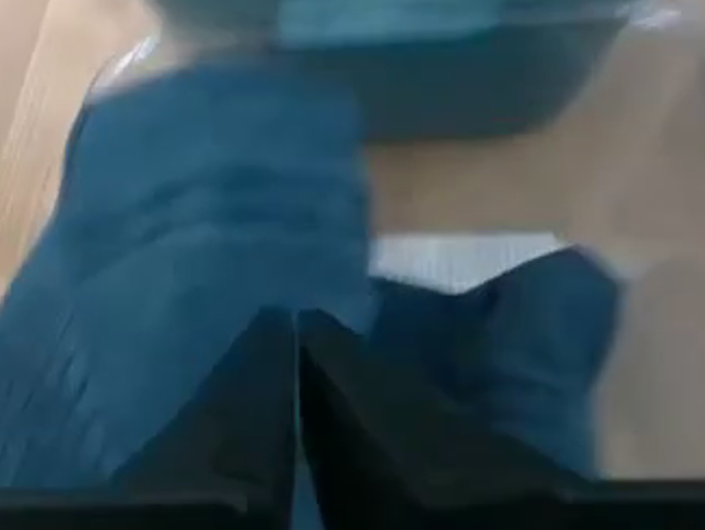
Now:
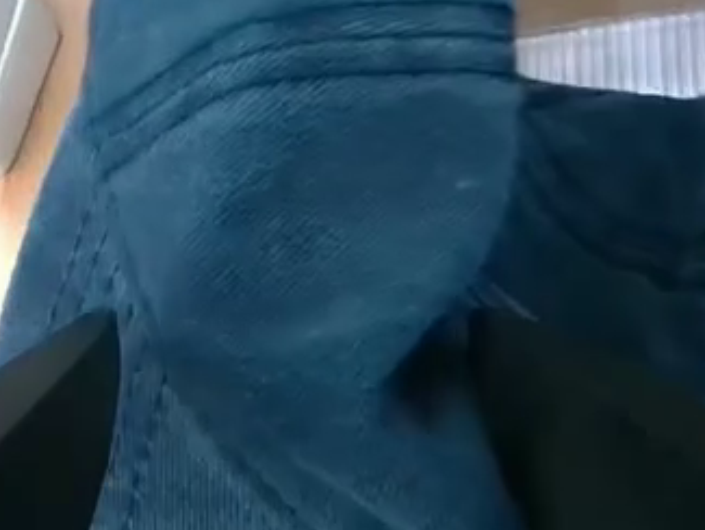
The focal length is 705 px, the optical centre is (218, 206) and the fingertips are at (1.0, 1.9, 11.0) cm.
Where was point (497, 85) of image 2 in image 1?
[358, 244]
